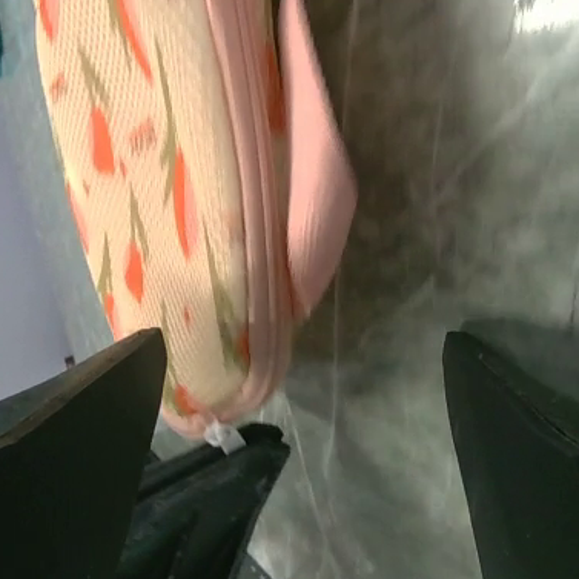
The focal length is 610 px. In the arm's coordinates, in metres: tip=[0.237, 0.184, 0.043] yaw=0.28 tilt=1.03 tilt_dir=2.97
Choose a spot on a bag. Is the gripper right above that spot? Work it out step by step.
Bag: at (209, 180)
Spot straight below the gripper: (402, 307)
Error right in the picture ≈ -0.019 m
Error up in the picture ≈ 0.040 m
Picture right, in the arm's axes = (cos(yaw), sin(yaw)) = (cos(0.28), sin(0.28)) = (0.961, 0.276)
Picture up, in the arm's axes = (-sin(yaw), cos(yaw)) = (-0.276, 0.961)
Move = error right × picture right + error up × picture up = -0.019 × (0.961, 0.276) + 0.040 × (-0.276, 0.961) = (-0.029, 0.033) m
Goal = tip + move = (0.237, 0.184) + (-0.029, 0.033) = (0.208, 0.217) m
Length of the move = √((-0.029)² + 0.033²) = 0.044 m
Lined up (within 0.02 m)? 0.044 ≥ 0.02, so no
